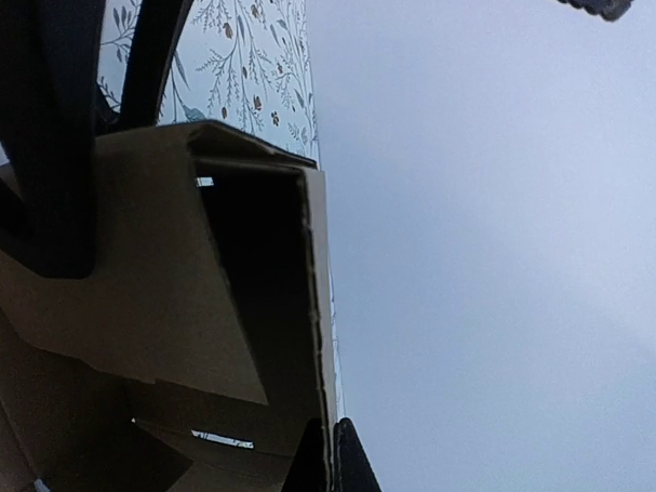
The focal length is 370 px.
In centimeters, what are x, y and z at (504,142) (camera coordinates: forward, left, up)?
(43.5, -23.2, 13.6)

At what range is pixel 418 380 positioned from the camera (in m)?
0.49

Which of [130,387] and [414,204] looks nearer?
[130,387]

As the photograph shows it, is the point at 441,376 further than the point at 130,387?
Yes

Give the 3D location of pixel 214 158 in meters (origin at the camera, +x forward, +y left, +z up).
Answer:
(0.062, 0.020, 0.015)

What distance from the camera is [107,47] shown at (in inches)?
5.86

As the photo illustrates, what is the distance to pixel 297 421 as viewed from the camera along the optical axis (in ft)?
0.42

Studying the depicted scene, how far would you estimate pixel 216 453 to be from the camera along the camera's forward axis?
145mm

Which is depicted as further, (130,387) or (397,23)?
(397,23)

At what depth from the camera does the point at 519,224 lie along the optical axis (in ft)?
1.44

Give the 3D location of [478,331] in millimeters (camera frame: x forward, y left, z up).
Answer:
(466, -205, -117)

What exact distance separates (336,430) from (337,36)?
52.7 centimetres

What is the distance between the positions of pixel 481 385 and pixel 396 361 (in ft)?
0.43

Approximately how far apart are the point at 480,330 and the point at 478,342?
17 millimetres

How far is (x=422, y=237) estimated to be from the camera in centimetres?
47.5

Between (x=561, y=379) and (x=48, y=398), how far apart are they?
573 mm

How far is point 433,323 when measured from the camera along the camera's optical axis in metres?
0.48

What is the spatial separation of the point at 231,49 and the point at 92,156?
27.6 cm

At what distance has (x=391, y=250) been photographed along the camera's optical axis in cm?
48.7

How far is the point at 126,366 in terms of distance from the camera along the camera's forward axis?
0.249 feet

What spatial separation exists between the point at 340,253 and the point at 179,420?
372 millimetres
